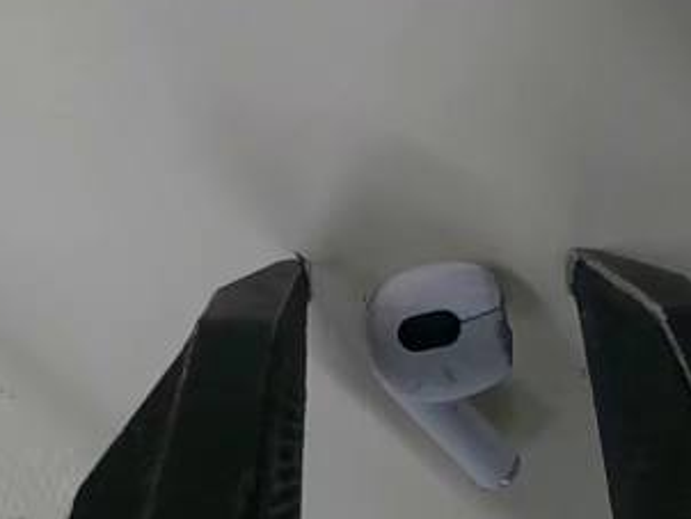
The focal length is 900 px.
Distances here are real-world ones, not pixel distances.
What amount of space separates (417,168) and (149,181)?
0.033 meters

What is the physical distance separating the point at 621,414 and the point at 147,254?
60mm

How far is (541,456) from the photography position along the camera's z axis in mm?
114

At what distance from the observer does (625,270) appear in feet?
0.286

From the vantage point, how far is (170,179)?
0.107 m

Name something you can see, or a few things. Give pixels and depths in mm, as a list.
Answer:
- white earbud (435,341): 104 mm

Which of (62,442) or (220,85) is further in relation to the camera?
(62,442)

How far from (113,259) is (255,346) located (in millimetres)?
45

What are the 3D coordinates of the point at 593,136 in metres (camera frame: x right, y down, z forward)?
(0.027, -0.013, 0.096)

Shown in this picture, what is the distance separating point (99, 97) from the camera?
105mm

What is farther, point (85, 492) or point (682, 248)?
point (682, 248)

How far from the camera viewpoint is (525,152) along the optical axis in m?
0.098

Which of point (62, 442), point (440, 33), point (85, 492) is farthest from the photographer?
point (62, 442)

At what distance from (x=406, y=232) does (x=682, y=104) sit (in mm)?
34

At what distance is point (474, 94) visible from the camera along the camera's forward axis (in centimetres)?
9.6

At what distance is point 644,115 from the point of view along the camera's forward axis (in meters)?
0.094

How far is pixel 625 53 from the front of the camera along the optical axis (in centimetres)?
9.1

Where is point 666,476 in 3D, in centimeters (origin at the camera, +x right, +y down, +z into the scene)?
(2.6, 1.8, 7.4)
